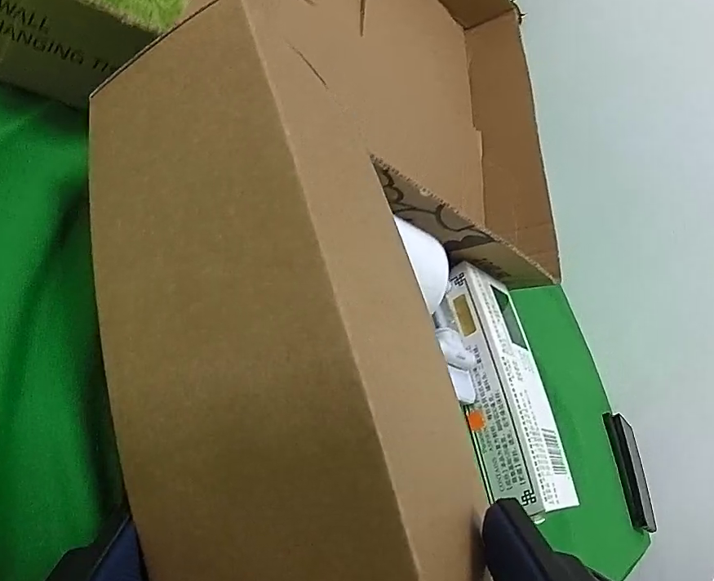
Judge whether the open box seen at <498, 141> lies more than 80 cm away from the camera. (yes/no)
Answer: no
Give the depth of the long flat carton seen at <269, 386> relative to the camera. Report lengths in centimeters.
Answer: 9.6 cm
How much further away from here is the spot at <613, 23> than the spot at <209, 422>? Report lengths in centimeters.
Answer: 80.5 cm
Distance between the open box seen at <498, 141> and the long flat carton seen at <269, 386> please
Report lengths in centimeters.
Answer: 45.4 cm
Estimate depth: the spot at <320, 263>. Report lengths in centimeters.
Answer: 9.9 cm
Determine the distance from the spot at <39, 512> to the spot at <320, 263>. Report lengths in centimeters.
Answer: 11.0 cm
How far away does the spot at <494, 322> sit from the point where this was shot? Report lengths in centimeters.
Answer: 33.4 cm
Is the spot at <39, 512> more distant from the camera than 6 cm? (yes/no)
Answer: yes
